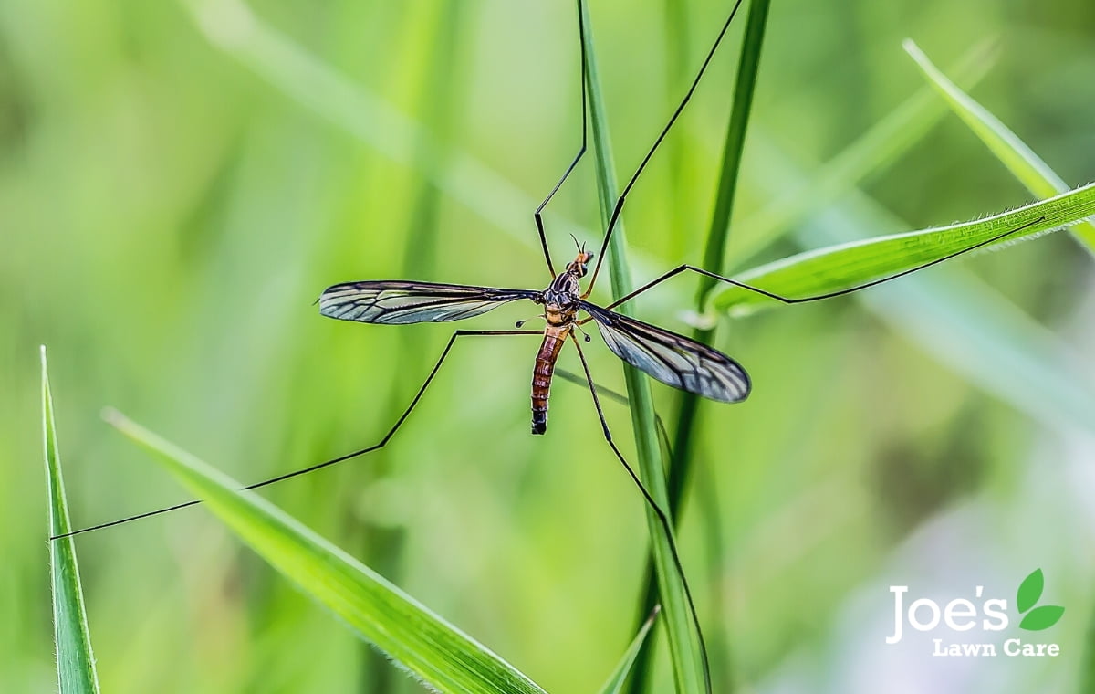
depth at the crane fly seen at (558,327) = 9 cm
